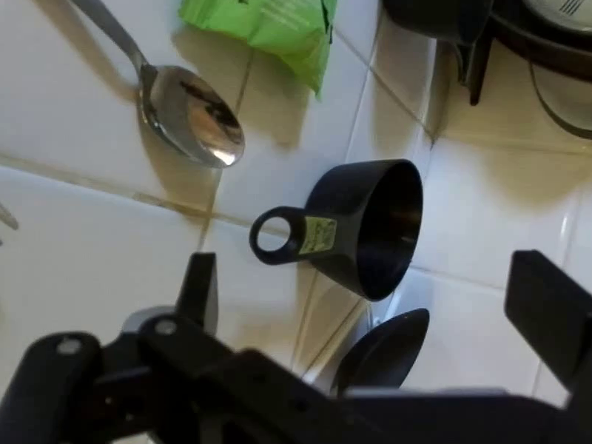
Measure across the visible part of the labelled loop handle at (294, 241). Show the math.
Actual size ≈ 2.3 cm
Edges: (294, 207), (294, 262)
Size in the image = 262 - 207 = 55 px
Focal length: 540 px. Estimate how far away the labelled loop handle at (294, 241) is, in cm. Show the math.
Distance from the camera = focal length × actual size / size in the image = 540 × 2.3 / 55 = 22.6 cm
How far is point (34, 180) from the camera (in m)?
0.16
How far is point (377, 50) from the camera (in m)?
0.33
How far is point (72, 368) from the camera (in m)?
0.10
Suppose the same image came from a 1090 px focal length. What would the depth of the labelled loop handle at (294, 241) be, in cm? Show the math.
Distance from the camera = focal length × actual size / size in the image = 1090 × 2.3 / 55 = 45.6 cm
